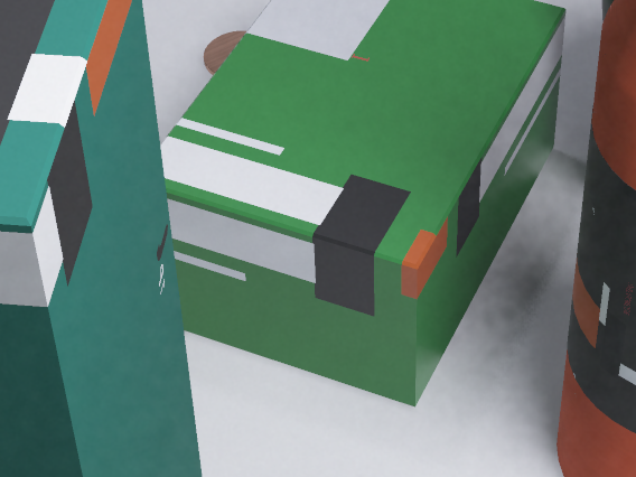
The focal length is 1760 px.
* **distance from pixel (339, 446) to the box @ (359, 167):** 7.4 cm.
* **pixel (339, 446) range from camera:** 46.8 cm.
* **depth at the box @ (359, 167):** 46.2 cm.
